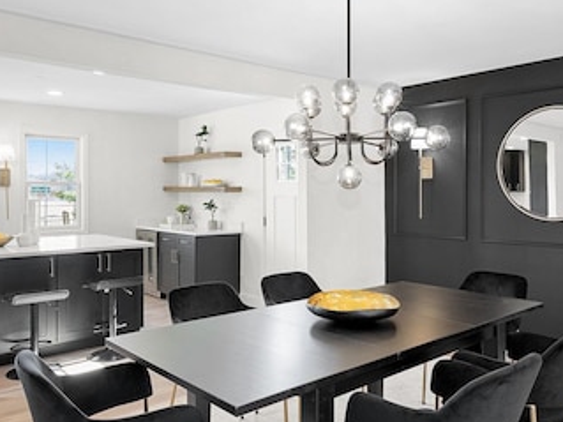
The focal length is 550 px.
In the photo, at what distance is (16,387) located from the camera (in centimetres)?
401

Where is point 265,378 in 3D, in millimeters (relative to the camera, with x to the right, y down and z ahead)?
(-50, 560, 1885)

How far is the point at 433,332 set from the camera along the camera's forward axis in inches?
95.6

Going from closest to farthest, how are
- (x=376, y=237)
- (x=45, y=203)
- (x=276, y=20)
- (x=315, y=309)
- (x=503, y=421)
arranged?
1. (x=503, y=421)
2. (x=315, y=309)
3. (x=276, y=20)
4. (x=376, y=237)
5. (x=45, y=203)

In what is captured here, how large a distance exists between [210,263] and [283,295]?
2897 mm

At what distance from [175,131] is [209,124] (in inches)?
32.8

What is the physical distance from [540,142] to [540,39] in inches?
37.8

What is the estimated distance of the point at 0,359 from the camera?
14.7ft

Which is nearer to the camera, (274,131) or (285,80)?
(285,80)

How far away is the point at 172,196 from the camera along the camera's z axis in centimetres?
794

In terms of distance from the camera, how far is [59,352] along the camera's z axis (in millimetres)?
4745

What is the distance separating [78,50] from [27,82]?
207 centimetres

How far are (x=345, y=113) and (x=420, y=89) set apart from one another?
290 centimetres

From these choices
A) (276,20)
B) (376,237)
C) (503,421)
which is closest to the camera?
(503,421)

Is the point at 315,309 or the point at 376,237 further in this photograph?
the point at 376,237

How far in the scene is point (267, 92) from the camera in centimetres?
473

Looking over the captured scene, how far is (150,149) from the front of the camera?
770cm

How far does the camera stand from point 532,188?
4459mm

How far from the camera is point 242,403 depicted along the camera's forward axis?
1662 mm

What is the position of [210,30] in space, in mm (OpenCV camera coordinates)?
(-469, -1212, 3682)

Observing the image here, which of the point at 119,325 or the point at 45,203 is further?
the point at 45,203

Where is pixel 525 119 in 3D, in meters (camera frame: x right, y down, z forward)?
(2.03, -0.77, 4.47)

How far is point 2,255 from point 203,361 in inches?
113
